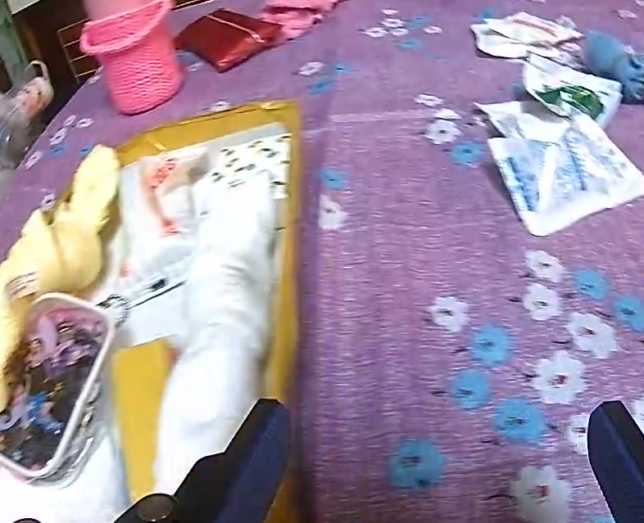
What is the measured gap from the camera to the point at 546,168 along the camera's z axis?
261mm

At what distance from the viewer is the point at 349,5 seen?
1.858ft

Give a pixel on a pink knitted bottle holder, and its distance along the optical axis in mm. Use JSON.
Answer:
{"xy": [128, 52], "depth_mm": 430}

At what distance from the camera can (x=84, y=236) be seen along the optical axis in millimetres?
286

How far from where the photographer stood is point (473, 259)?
25.1cm

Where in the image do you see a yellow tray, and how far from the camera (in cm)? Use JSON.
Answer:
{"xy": [283, 330], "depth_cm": 19.1}

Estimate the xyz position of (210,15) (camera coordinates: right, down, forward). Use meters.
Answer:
(-0.154, -0.302, 0.569)

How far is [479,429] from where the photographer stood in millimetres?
186

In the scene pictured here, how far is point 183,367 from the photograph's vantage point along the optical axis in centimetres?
19.4

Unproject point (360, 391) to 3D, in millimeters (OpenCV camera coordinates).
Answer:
(15, 55, 208)

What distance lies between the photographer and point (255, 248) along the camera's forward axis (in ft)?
0.798

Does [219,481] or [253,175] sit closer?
[219,481]

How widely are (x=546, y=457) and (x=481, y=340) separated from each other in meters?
0.064

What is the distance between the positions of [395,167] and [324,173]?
45 millimetres

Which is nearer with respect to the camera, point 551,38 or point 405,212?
point 405,212

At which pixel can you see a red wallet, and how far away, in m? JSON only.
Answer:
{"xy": [226, 34], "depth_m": 0.524}

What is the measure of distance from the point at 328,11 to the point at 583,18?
30.3 cm

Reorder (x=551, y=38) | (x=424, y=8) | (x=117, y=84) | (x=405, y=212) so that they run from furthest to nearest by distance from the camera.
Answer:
(x=424, y=8) → (x=117, y=84) → (x=551, y=38) → (x=405, y=212)

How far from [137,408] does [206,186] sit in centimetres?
15.3

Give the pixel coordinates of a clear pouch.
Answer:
(47, 386)

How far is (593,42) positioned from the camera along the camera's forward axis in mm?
343
